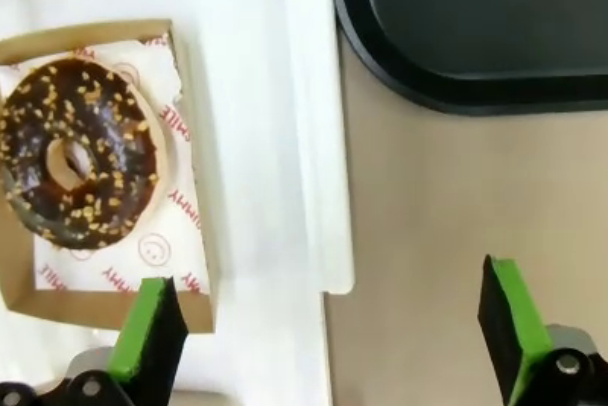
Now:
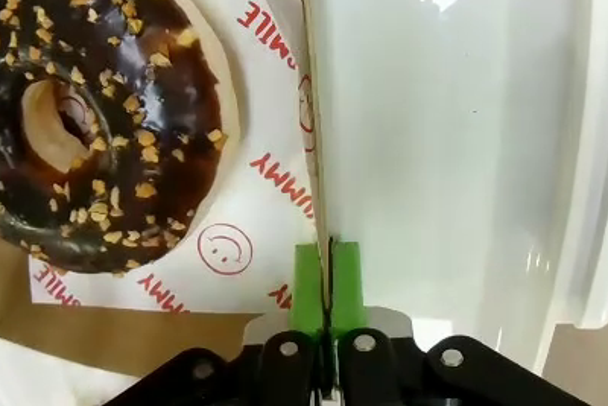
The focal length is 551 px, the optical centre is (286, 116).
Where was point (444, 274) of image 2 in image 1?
[257, 262]
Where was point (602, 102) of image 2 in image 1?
[311, 154]
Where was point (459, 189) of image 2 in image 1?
[255, 209]
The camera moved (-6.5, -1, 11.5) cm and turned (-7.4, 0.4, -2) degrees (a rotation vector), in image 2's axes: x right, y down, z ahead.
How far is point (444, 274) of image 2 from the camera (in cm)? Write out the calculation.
Same point in image 1: (257, 262)
Lens distortion: too large to triangulate
Depth ~ 15.5 cm
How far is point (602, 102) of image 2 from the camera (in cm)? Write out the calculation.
Same point in image 1: (311, 154)
Lens distortion: too large to triangulate
Depth ~ 11.4 cm
